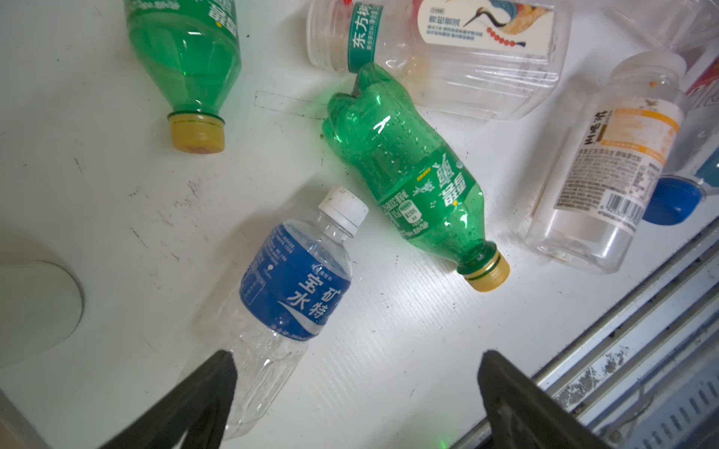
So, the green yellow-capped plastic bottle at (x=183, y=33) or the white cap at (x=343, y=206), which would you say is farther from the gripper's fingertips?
the green yellow-capped plastic bottle
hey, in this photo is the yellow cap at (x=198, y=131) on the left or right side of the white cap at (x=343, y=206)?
left
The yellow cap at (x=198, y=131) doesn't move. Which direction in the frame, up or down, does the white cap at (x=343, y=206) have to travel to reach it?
up
